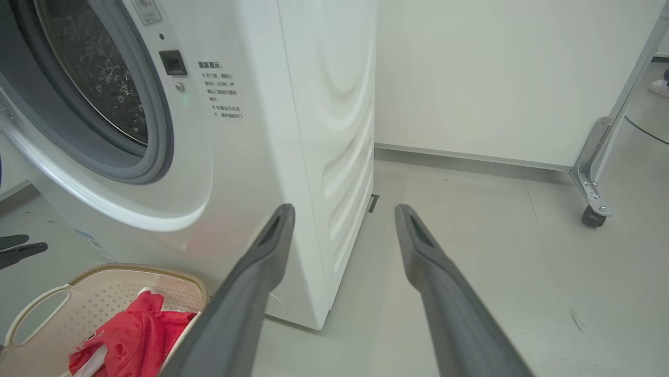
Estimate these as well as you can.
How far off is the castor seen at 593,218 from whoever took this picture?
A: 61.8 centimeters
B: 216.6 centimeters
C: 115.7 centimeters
A
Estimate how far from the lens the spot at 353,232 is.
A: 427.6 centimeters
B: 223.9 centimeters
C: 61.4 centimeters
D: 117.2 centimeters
C
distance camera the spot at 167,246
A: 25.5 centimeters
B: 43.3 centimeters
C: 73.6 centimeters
B
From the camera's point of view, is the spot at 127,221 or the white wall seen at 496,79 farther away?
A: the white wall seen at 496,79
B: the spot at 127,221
A
